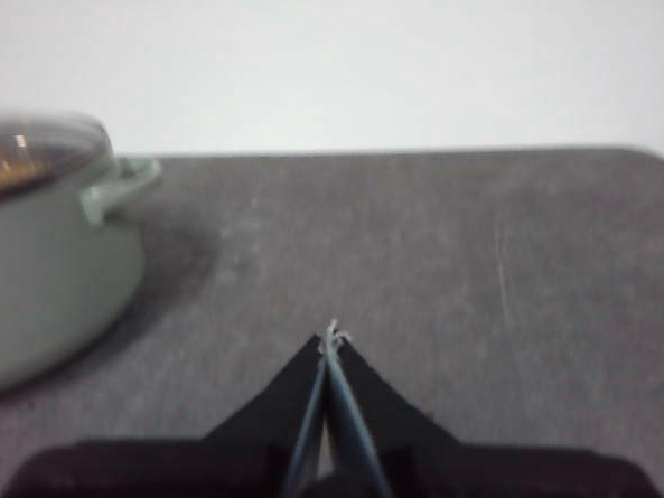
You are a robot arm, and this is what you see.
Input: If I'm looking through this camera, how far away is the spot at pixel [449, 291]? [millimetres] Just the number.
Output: 421
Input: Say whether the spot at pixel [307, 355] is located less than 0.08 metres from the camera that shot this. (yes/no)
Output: No.
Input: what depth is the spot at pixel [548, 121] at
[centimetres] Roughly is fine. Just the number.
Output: 72
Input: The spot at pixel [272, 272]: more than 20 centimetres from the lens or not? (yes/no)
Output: Yes.
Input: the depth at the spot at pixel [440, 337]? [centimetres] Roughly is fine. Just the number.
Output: 37
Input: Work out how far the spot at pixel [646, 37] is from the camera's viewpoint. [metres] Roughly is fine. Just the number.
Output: 0.66
